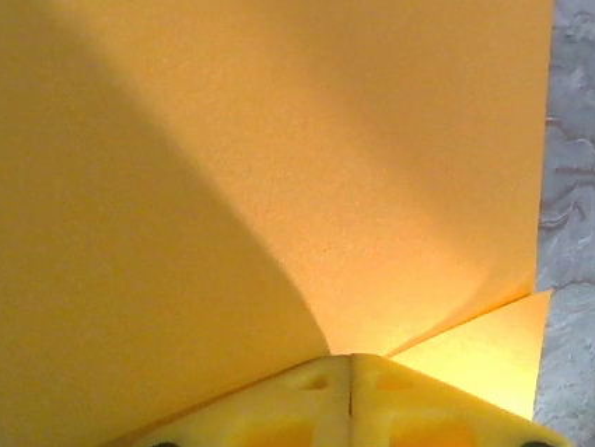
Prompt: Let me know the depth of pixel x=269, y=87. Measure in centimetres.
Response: approx. 7.1 cm

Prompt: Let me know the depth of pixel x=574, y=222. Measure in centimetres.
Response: approx. 13.2 cm

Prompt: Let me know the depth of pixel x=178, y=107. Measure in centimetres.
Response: approx. 6.5 cm

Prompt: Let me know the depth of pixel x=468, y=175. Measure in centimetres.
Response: approx. 10.0 cm

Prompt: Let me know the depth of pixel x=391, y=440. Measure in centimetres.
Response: approx. 7.2 cm

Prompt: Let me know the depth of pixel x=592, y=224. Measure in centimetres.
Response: approx. 13.8 cm

